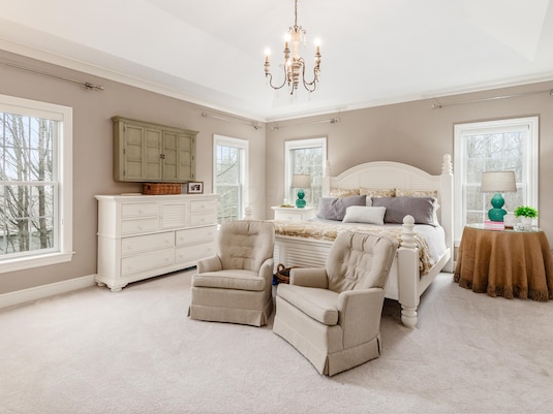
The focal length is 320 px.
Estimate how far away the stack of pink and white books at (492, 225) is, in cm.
387.5
